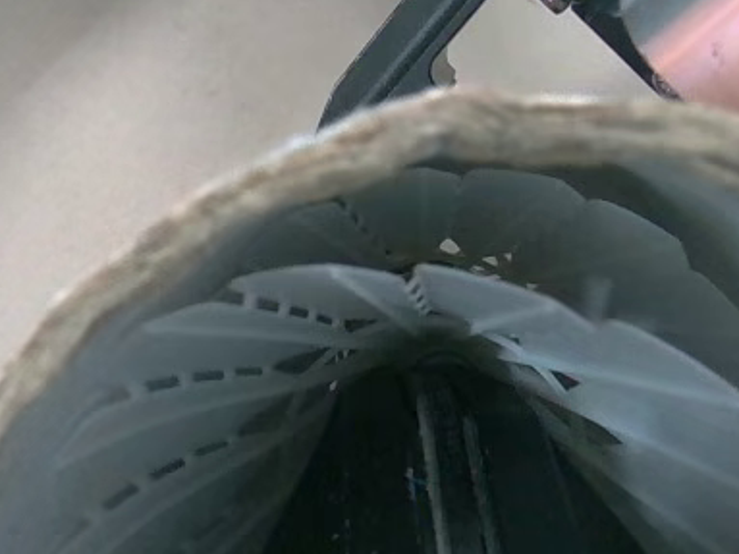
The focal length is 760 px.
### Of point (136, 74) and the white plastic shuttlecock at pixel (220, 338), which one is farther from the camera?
Point (136, 74).

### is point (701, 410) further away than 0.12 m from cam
No.

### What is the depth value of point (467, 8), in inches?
4.2 in.

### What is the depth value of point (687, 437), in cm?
6.7 cm.

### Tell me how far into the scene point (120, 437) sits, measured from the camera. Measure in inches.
2.5 in.

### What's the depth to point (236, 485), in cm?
7.8 cm.

